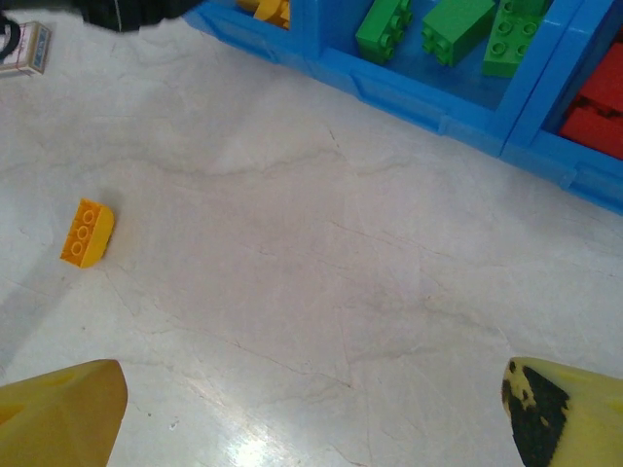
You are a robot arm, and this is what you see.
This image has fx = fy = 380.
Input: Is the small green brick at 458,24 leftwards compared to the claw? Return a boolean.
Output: False
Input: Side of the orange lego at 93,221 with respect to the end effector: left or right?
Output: Left
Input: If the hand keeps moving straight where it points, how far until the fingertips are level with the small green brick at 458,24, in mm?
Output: 240 millimeters
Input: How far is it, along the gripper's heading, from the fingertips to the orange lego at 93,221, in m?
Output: 0.265 meters
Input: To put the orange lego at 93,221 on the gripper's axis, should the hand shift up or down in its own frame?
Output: Down
